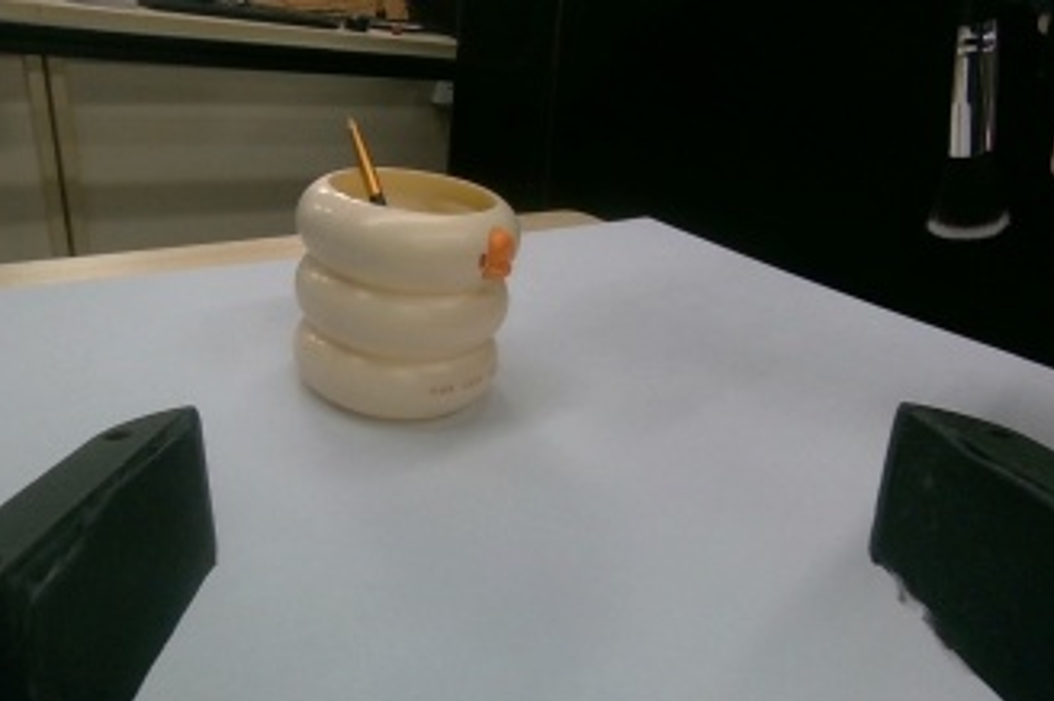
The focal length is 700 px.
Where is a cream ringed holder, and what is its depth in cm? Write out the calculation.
Position in the image: (400, 297)
Endpoints: (297, 269), (505, 307)
Size in the image = sqrt((505 - 297)^2 + (307 - 269)^2) = 211 px
Physical size ≈ 9.6 cm
Depth = focal length * physical size / size in the image = 700 * 9.6 / 211 = 31.8 cm
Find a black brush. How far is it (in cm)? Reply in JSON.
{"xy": [975, 120], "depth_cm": 25.5}
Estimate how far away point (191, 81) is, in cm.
142.2
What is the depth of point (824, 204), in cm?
106.6
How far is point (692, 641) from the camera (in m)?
0.235
